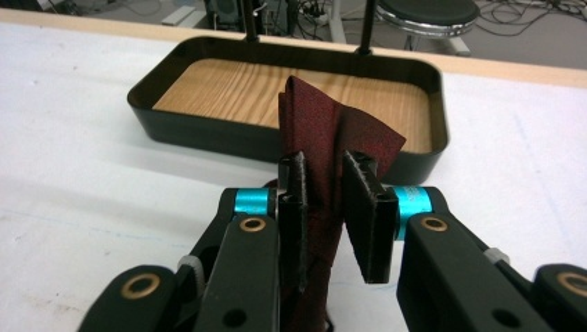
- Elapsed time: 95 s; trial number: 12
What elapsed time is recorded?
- 95 s
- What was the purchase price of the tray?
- The photo cannot show that.
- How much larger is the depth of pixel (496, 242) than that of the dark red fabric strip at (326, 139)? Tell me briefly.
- Around 1.7 in deeper.
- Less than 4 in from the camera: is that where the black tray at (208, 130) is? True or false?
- false
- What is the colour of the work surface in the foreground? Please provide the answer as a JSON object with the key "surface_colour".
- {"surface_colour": "white"}
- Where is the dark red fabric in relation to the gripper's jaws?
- The dark red fabric is between the two jaws of the gripper.
